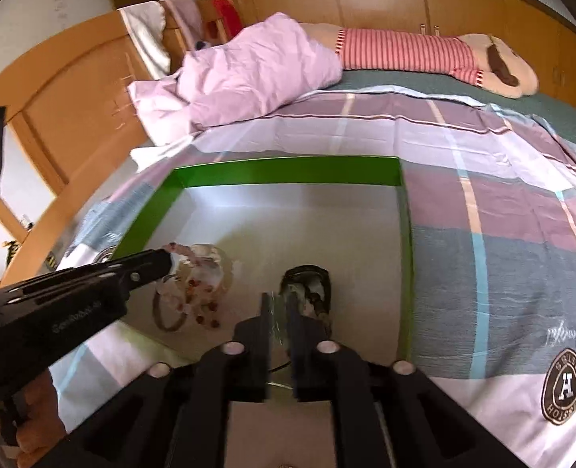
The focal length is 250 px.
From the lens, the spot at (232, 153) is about 43.4cm away.
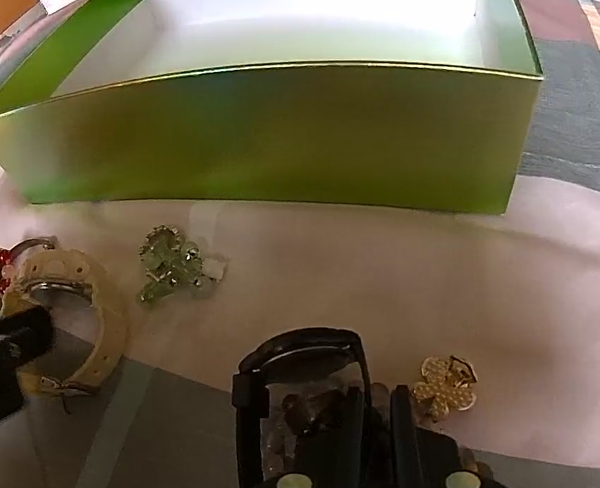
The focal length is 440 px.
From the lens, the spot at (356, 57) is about 26.3cm away.
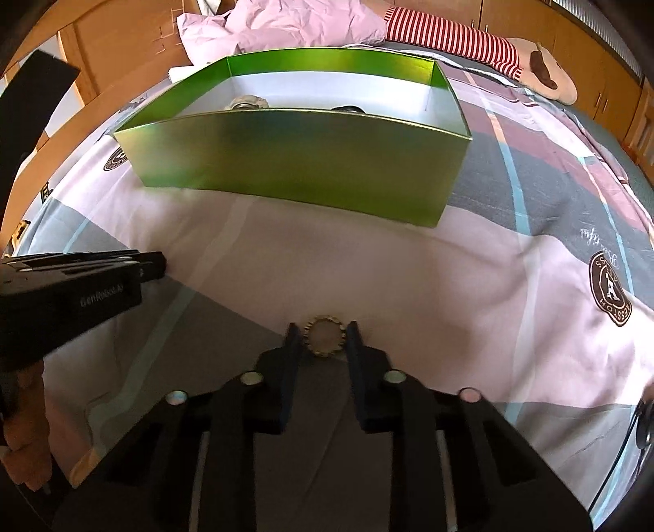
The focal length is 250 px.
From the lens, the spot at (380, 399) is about 7.0cm away.
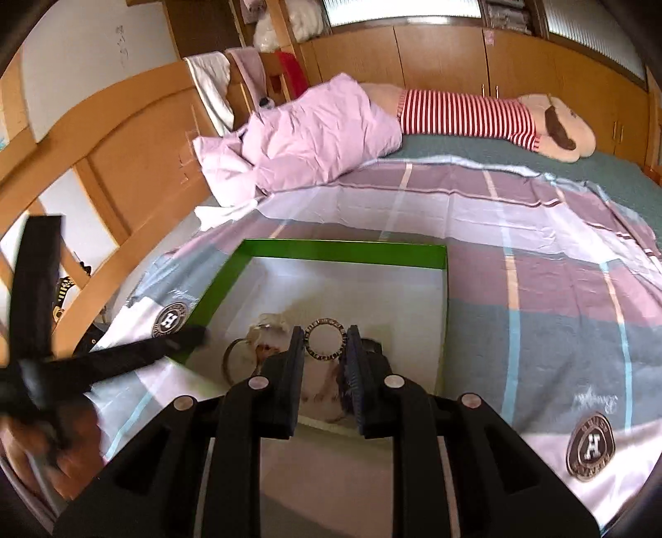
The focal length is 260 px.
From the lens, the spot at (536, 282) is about 26.4cm away.
